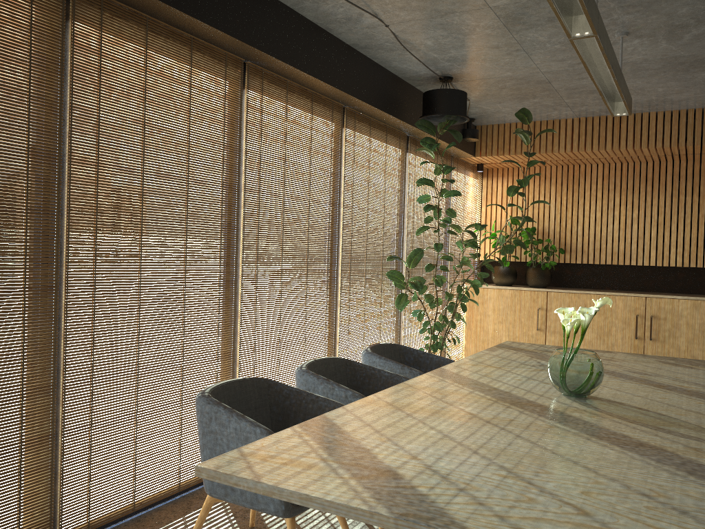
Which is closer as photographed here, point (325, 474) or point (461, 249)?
point (325, 474)

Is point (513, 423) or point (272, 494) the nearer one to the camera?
point (272, 494)

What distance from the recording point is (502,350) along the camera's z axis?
4.93 metres

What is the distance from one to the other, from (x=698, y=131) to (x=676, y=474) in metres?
6.20

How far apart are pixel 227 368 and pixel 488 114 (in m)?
5.00

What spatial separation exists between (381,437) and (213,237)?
231cm

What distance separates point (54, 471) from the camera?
3270 mm

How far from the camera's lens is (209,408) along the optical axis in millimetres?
3040

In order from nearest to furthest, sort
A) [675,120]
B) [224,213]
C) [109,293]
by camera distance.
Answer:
[109,293]
[224,213]
[675,120]

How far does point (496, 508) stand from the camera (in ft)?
5.87

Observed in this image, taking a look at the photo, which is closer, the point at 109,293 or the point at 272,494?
the point at 272,494

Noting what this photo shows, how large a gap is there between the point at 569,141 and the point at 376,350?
4.53 metres

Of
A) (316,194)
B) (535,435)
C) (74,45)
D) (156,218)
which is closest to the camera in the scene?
(535,435)

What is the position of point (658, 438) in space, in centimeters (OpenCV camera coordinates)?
(129, 73, 257)

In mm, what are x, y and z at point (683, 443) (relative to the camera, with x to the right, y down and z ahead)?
(1354, 734, 2499)

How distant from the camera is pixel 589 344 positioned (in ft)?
26.9

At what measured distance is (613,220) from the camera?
8654mm

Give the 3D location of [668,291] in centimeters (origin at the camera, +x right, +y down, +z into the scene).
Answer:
(438, 37, 845)

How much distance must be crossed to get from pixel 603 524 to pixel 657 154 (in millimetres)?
7356

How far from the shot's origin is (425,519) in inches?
66.9

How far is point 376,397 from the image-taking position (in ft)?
10.3

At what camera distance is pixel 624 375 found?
400cm

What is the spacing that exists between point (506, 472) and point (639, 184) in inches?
301
